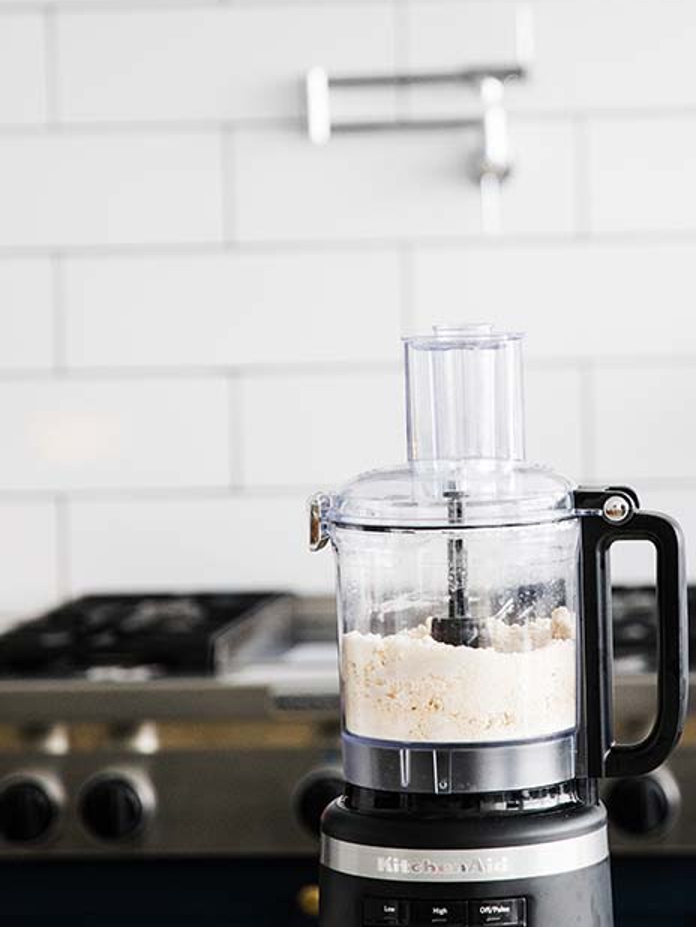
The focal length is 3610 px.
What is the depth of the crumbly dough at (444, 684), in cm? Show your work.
Edge pixels: (341, 692), (577, 672)
Real size ≈ 19.2 cm
Size in pixels = √((577 - 341)² + (692 - 672)²) = 237 px
Depth = focal length · real size / size in pixels = 3610 · 19.2 / 237 = 292.5 cm
